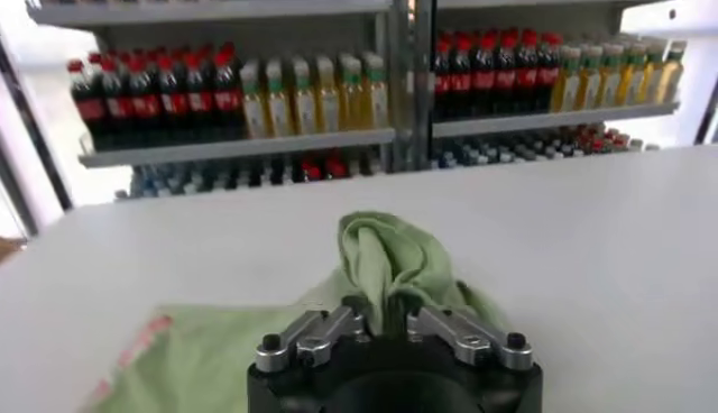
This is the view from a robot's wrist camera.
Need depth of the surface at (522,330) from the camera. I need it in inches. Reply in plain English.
The surface at (522,330) appears at a camera distance of 12.4 inches.

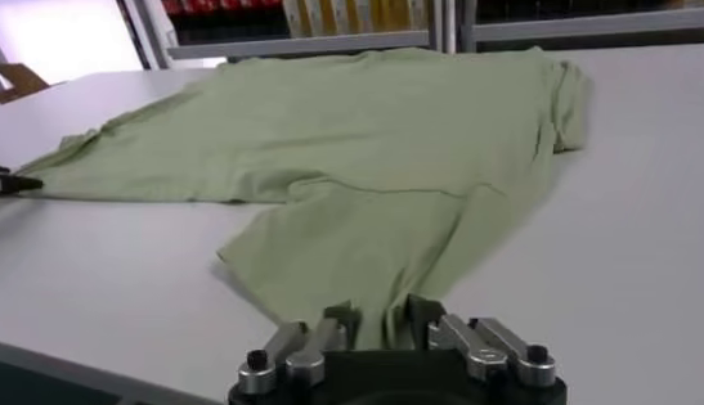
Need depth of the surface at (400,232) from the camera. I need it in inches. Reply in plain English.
The surface at (400,232) appears at a camera distance of 10.8 inches.

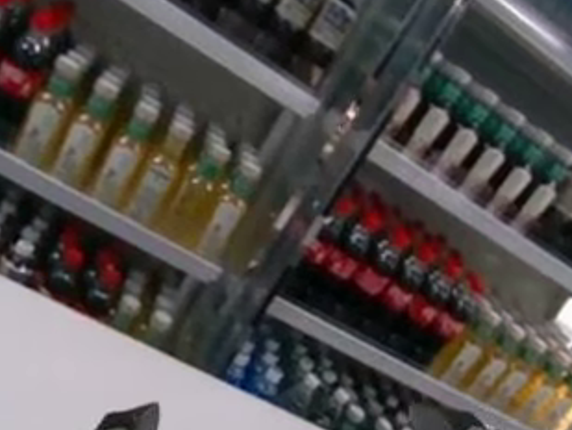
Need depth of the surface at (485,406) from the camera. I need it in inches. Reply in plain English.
The surface at (485,406) appears at a camera distance of 53.9 inches.

